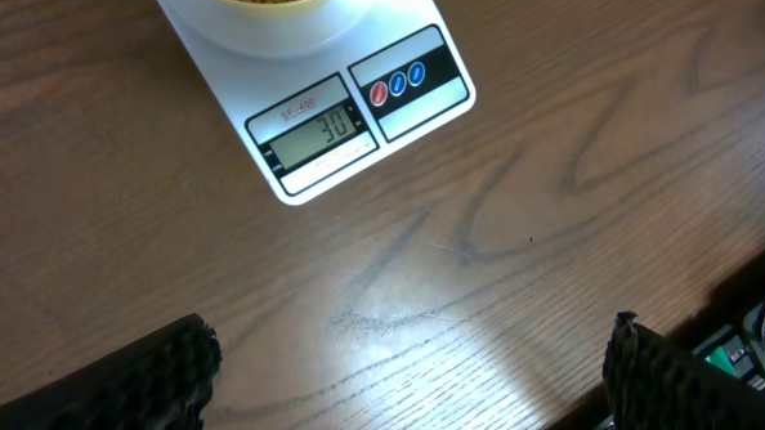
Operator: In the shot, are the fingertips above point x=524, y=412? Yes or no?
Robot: Yes.
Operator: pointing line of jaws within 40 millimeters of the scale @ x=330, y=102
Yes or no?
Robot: No
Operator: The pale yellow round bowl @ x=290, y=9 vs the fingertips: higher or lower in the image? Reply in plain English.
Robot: In the image, the pale yellow round bowl @ x=290, y=9 appears higher than the fingertips.
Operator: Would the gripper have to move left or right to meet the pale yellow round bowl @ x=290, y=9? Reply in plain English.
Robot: From what I can see, left.
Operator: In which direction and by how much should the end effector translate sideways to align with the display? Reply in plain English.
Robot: 55 millimeters left, more or less.
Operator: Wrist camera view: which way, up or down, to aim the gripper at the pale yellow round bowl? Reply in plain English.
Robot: Up, in the image.
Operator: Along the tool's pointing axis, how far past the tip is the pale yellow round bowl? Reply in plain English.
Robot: 163 millimeters in the pointing direction.
